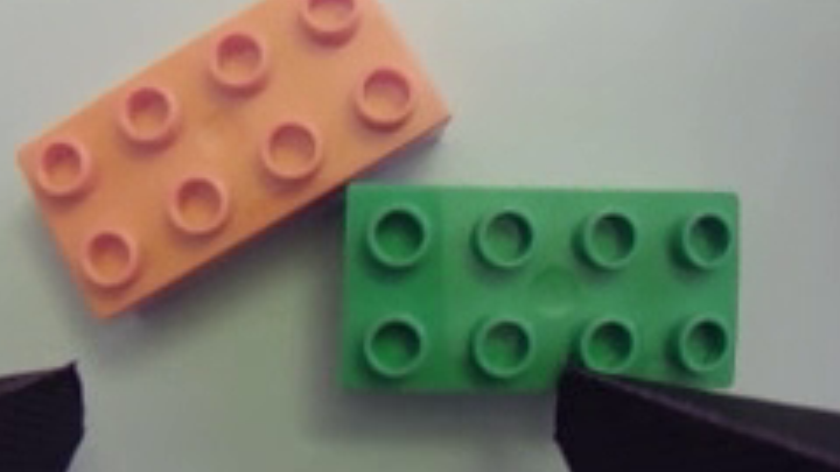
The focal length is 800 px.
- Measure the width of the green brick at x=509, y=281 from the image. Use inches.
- 1.2 inches
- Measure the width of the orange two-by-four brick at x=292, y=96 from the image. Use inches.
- 1.2 inches
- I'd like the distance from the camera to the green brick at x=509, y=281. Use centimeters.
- 11.4 centimeters
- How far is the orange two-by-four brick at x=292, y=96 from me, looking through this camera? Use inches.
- 4.7 inches
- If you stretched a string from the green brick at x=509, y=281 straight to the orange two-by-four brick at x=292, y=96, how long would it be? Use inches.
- 1.7 inches
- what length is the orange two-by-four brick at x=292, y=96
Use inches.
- 2.5 inches
